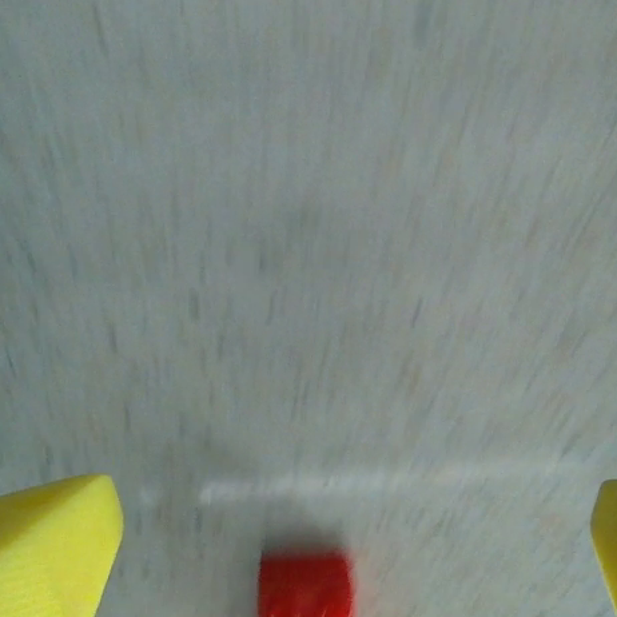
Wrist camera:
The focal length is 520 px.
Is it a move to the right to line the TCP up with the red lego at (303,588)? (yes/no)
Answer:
No
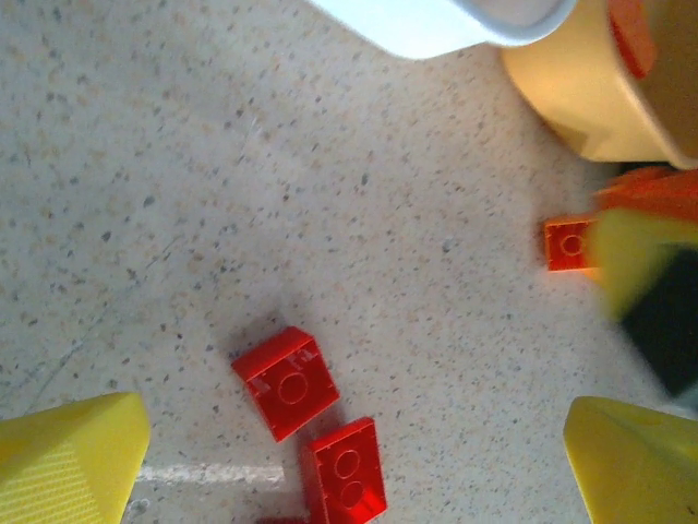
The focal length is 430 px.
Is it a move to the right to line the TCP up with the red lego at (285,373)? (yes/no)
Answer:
No
